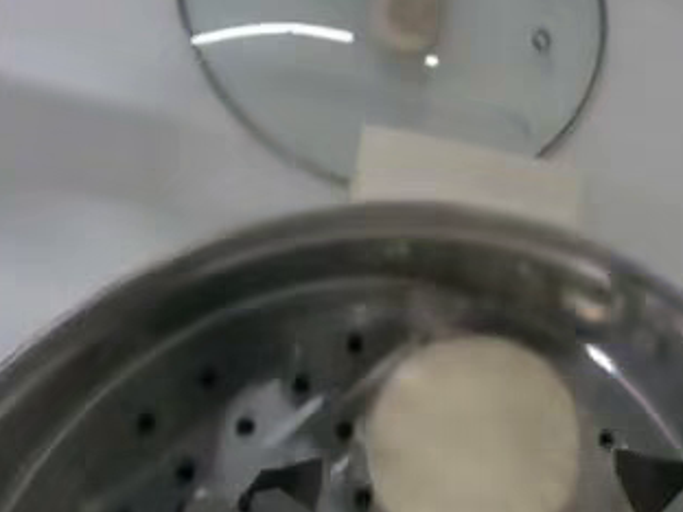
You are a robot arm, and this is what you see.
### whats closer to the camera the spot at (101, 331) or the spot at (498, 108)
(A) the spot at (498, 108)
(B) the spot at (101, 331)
(B) the spot at (101, 331)

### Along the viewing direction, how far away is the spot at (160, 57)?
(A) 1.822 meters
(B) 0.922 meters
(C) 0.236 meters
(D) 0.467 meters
(D) 0.467 meters

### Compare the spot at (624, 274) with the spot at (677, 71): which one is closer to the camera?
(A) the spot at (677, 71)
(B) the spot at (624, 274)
(B) the spot at (624, 274)

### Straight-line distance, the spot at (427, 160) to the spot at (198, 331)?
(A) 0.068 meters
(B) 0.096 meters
(B) 0.096 meters

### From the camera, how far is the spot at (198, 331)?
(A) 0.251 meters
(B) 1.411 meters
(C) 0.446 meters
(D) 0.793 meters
(A) 0.251 meters

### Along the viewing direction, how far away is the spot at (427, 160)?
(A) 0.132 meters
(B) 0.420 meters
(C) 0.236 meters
(C) 0.236 meters

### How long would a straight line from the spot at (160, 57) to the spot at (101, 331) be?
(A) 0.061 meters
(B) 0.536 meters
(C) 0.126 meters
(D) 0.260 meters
(D) 0.260 meters

